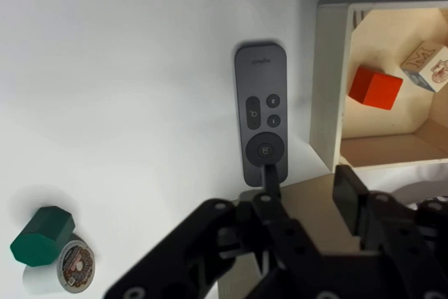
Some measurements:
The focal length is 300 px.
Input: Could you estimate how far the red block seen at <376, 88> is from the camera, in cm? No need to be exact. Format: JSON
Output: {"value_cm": 26}
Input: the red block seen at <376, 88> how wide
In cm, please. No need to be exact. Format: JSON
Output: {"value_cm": 4}
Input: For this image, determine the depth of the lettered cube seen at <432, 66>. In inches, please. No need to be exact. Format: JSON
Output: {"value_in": 10}
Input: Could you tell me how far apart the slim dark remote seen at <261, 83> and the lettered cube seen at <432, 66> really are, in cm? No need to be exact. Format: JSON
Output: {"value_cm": 15}
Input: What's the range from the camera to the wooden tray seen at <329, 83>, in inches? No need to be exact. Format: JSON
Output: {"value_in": 10}
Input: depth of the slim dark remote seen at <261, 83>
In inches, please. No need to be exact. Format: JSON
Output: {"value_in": 11}
